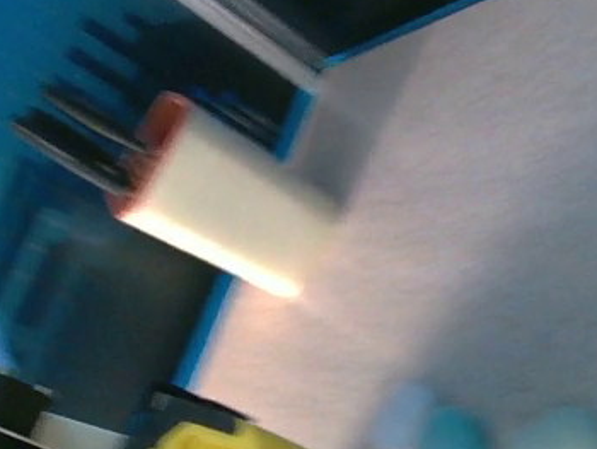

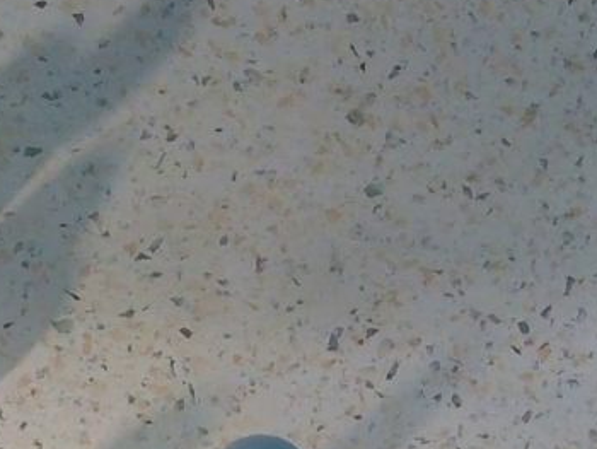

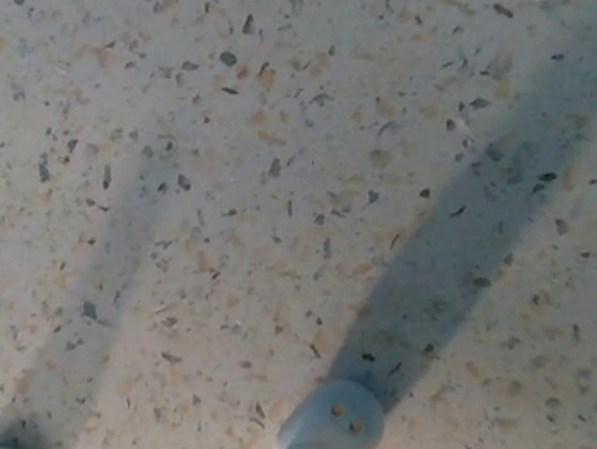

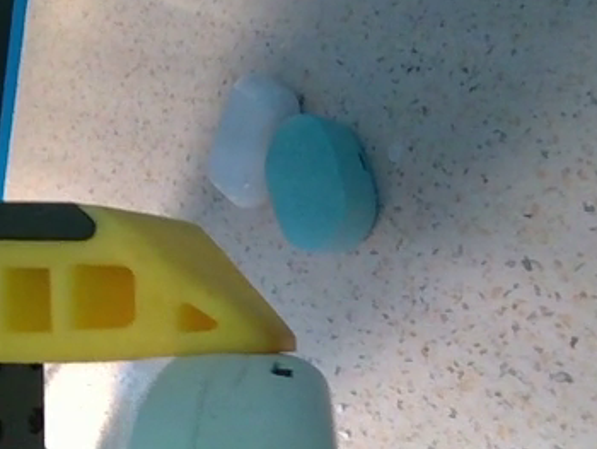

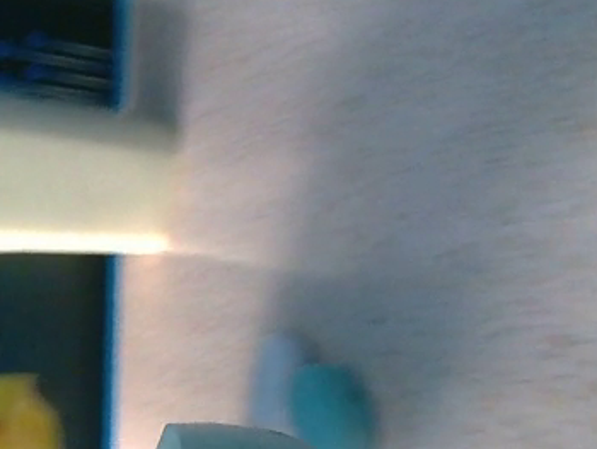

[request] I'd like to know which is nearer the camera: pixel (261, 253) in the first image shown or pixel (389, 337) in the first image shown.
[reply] pixel (389, 337) in the first image shown
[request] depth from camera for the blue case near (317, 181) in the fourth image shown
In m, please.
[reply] approximately 0.269 m
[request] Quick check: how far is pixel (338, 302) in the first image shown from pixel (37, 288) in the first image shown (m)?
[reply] approximately 0.371 m
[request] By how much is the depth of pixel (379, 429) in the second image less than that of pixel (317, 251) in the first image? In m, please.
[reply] 0.554 m
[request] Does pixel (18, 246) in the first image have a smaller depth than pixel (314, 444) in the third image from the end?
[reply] no
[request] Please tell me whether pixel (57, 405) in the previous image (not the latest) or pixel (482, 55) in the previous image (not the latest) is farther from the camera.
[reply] pixel (57, 405) in the previous image (not the latest)
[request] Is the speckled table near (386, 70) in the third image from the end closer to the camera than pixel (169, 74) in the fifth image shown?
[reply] yes
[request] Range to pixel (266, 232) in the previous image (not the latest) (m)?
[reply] approximately 0.329 m
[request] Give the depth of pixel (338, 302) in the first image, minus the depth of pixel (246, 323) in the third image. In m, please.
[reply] 0.524 m
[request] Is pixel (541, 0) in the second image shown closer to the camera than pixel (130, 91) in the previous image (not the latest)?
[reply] yes
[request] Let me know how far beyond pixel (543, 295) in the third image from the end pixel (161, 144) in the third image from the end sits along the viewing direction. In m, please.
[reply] approximately 0.022 m
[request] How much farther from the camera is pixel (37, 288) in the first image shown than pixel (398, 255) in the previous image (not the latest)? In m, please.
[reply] 0.508 m
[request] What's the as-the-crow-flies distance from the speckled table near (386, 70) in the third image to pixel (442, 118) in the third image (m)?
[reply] approximately 0.013 m
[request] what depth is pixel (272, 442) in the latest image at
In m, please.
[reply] approximately 0.086 m
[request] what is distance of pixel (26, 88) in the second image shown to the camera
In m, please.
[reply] approximately 0.145 m
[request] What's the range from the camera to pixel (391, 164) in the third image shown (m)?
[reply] approximately 0.117 m
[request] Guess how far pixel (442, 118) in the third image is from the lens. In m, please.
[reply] approximately 0.114 m
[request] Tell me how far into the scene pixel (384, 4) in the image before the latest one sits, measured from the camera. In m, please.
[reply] approximately 0.284 m
